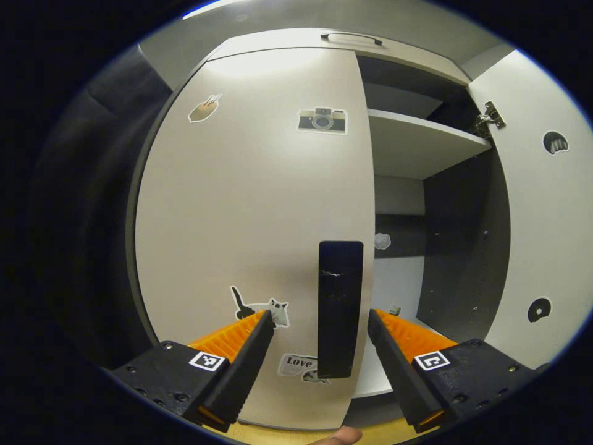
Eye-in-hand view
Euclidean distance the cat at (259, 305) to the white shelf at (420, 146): 33.0 cm
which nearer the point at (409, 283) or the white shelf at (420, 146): the white shelf at (420, 146)
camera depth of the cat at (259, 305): 15.5 cm
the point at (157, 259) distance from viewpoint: 16.1 cm
